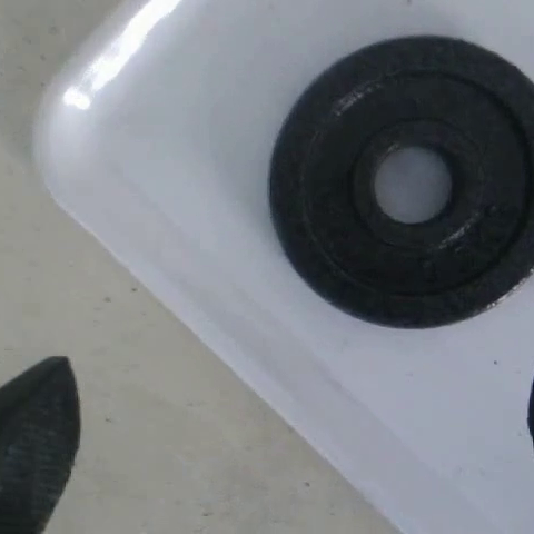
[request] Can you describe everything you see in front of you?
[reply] I'm looking down at a glossy white tray-like object with a rounded corner, lying on a pale, speckled surface. A black round disc with a hole in its centre rests on the white object. A dark, pointed shape that looks like one of my gripper fingers comes in at the lower left, and a sliver of something black shows at the right edge.
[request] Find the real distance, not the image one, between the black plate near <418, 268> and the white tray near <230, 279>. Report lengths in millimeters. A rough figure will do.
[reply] 64 millimeters
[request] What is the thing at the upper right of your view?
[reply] A black ring-shaped disc, like a small weight plate
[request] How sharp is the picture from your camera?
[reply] It's somewhat soft and grainy, though the main shapes are still clear.
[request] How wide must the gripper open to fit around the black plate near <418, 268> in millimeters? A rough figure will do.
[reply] 92 millimeters
